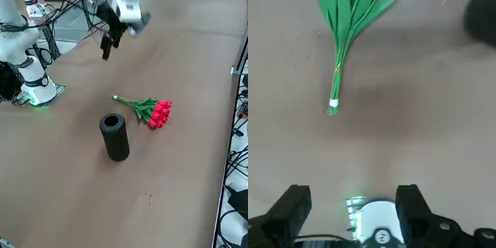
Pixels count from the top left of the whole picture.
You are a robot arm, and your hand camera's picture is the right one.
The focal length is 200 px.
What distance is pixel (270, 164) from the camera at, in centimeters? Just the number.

54.3

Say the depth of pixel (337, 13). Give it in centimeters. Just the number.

34.9

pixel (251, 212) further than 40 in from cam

no

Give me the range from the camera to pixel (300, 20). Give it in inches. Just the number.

14.2

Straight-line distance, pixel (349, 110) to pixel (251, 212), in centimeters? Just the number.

51.2

